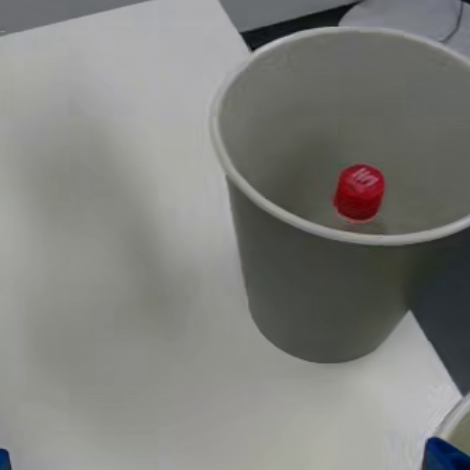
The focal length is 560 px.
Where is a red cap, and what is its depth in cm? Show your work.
Pixel: (358, 191)
Endpoints: (353, 220), (367, 164)
Span in pixels = √((367 − 353)² + (220 − 164)²) = 58 px
Physical span ≈ 3.6 cm
Distance from the camera = focal length × physical span / span in pixels = 560 × 3.6 / 58 = 34.8 cm
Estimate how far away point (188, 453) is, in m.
0.493
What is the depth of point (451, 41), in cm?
190.4
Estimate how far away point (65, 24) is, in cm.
83.2
